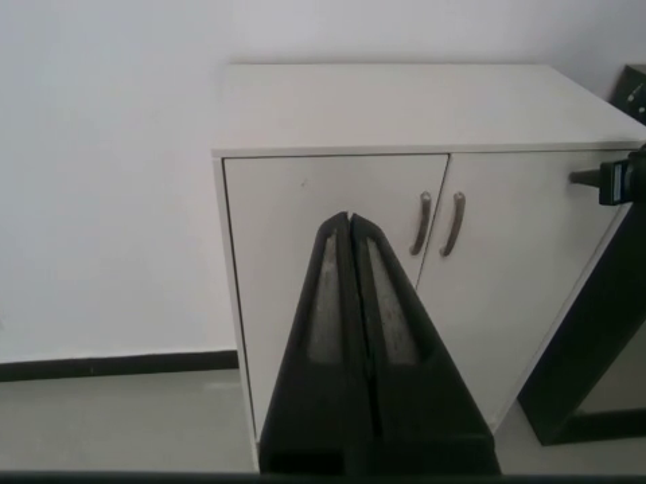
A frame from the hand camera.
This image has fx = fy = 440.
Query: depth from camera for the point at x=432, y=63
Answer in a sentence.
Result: The point at x=432, y=63 appears at a camera distance of 23.6 in.
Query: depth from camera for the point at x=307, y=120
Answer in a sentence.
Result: The point at x=307, y=120 appears at a camera distance of 16.7 in.
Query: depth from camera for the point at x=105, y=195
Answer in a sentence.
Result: The point at x=105, y=195 appears at a camera distance of 26.0 in.
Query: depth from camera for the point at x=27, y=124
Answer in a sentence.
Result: The point at x=27, y=124 appears at a camera distance of 22.9 in.
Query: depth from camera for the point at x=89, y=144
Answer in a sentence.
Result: The point at x=89, y=144 appears at a camera distance of 24.0 in.
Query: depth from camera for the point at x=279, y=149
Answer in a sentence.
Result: The point at x=279, y=149 appears at a camera distance of 14.8 in.
